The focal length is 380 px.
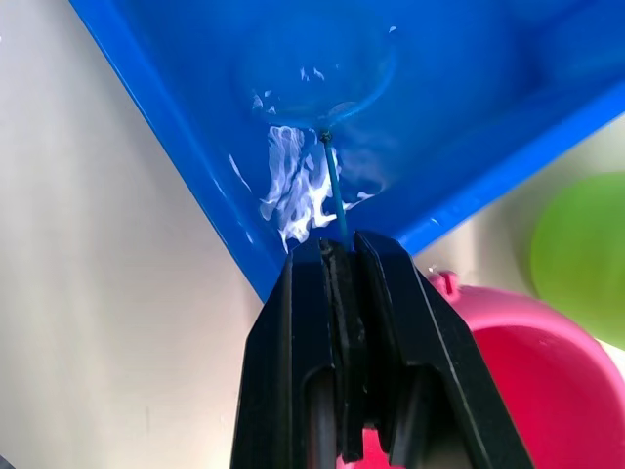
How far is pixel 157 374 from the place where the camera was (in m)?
0.17

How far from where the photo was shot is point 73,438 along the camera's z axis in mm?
168

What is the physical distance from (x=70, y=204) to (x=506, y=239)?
208mm

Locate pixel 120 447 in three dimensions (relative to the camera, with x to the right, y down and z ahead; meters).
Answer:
(-0.087, 0.098, 0.172)

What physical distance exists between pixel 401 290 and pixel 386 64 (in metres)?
0.14

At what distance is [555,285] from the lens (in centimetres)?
18.3

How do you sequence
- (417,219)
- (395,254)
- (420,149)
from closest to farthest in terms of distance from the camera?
(395,254) → (417,219) → (420,149)

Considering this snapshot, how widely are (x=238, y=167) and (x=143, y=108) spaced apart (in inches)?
1.75

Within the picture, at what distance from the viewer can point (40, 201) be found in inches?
6.21

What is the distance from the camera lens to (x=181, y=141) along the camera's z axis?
0.13m

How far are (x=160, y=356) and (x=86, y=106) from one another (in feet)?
0.37

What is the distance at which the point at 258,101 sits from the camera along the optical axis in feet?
0.52

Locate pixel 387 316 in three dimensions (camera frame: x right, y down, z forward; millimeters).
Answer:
(12, 14, 61)

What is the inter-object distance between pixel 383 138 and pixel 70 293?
0.15 metres

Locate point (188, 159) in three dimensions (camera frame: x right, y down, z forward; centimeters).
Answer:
(-4.3, -2.5, 13.3)

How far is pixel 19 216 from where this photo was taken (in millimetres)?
157

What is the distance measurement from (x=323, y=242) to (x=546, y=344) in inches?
4.07

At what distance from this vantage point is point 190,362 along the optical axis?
175 millimetres

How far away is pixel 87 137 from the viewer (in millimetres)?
158

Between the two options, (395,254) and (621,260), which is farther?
(621,260)

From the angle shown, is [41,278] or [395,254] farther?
[41,278]

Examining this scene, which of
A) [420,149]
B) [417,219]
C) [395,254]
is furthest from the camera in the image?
[420,149]

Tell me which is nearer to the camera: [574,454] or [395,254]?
[395,254]
